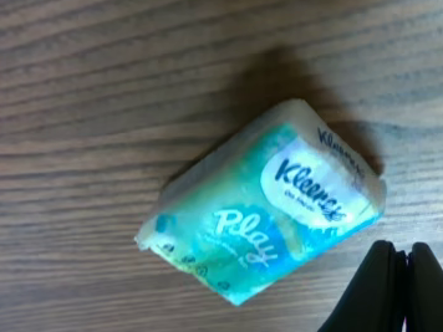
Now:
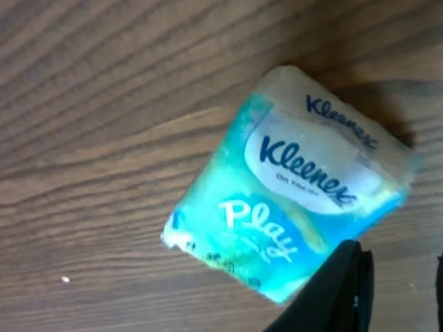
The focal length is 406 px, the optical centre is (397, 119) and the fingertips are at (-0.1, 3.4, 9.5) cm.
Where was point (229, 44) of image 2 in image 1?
[242, 70]
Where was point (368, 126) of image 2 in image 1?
[356, 157]
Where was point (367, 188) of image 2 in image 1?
[356, 208]
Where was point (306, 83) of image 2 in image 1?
[314, 117]
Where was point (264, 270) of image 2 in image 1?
[236, 274]
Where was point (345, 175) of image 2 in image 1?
[341, 197]
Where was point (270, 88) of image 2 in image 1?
[293, 119]
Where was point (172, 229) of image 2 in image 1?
[154, 232]
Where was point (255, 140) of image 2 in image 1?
[275, 161]
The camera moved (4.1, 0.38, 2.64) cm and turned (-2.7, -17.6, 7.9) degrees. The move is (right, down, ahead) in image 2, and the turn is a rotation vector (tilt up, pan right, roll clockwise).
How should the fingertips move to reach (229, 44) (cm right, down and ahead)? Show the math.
Same point in image 1: (242, 70)
Lens distortion: small
Without the rotation = (242, 70) rotated by (2.7, 17.6, -7.9) degrees = (367, 67)
Shift in x = 367 - 229 = 138 px
Pixels from centre = 367 - 397 = -30 px
Depth = (focal length * move right - pixels from centre * move ahead) / shift = (406 * 4.1 - (-30) * 2.64) / 138 = (1664.6 - (-79.2)) / 138 = 1743.8 / 138 = 12.6 cm
Right of the camera = (x - centre x) * depth / focal length = (229 - 397) * 12.6 / 406 = -5.2 cm
Down from the camera = (y - centre y) * depth / focal length = (44 - 119) * 12.6 / 406 = -2.3 cm
From the fingertips = (right, down, depth) - fingertips = (-5.2, -2.3, 12.6) - (-0.1, 3.4, 9.5) = (-5.1, -5.7, 3.1) cm
Between the fingers? no
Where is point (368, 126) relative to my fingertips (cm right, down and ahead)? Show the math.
Same point in image 1: (356, 157)
Lens distortion: small
Without the rotation = (356, 157) rotated by (2.7, 17.6, -7.9) degrees = (486, 135)
Shift in x = 486 - 368 = 118 px
Pixels from centre = 486 - 397 = 89 px
Depth = (focal length * move right - pixels from centre * move ahead) / shift = (406 * 4.1 - 89 * 2.64) / 118 = (1664.6 - 234.96) / 118 = 1429.64 / 118 = 12.1 cm
Right of the camera = (x - centre x) * depth / focal length = (368 - 397) * 12.1 / 406 = -0.9 cm
Down from the camera = (y - centre y) * depth / focal length = (126 - 119) * 12.1 / 406 = 0.2 cm
From the fingertips = (right, down, depth) - fingertips = (-0.9, 0.2, 12.1) - (-0.1, 3.4, 9.5) = (-0.8, -3.2, 2.6) cm
Between the fingers? no
